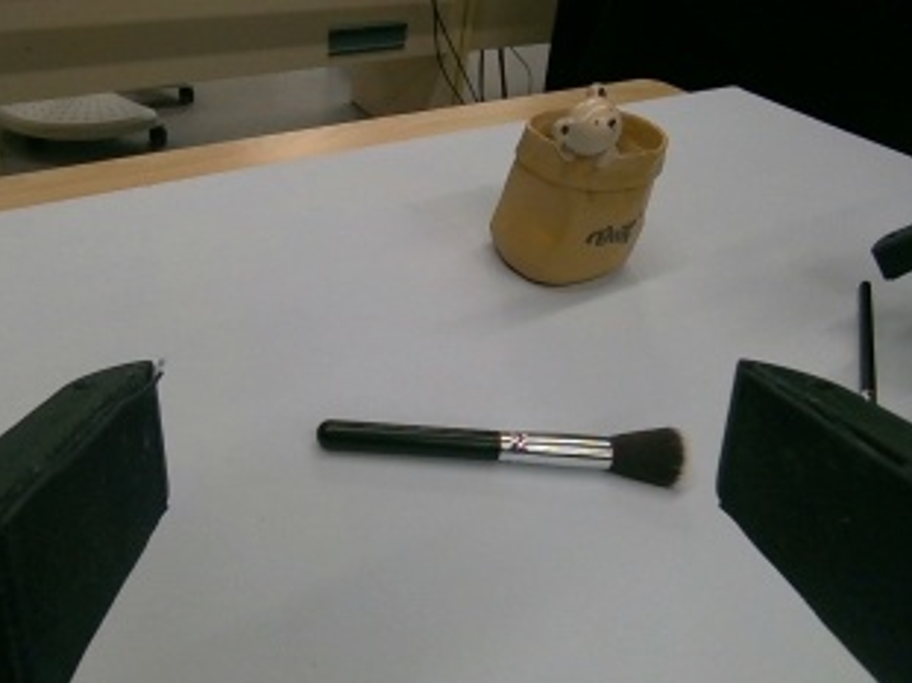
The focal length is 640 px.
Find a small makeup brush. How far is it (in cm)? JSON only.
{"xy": [640, 455], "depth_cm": 25.4}
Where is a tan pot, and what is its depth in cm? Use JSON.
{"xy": [567, 218], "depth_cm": 33.2}
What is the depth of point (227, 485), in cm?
24.7
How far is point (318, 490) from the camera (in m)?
0.246
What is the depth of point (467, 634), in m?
0.206
